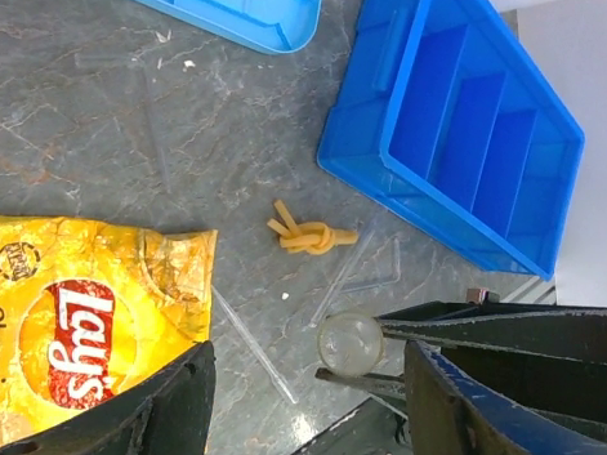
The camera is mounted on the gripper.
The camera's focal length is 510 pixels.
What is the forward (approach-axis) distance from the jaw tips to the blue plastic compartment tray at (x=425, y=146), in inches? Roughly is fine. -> 13 in.
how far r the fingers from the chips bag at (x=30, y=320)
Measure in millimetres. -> 230 mm.
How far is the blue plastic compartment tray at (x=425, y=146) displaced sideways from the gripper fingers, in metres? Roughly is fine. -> 0.11 m to the right.
